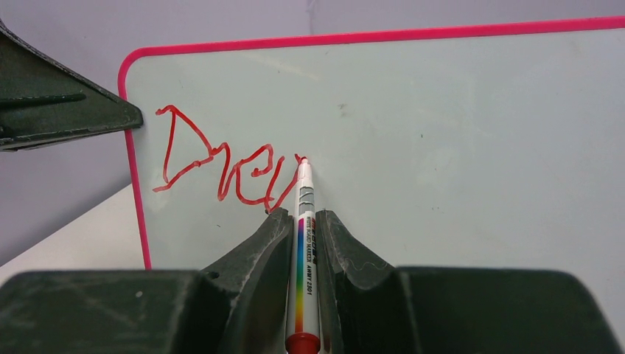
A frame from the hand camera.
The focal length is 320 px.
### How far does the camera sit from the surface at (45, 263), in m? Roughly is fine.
Maybe 0.43 metres.

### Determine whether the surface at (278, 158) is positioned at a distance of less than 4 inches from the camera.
No

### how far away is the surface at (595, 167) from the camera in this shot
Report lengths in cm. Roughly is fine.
18 centimetres, roughly.

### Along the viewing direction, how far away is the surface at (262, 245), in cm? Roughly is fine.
Depth: 9 centimetres.

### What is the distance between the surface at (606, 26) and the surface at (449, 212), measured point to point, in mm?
I get 124 millimetres.

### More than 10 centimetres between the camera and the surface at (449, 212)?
Yes

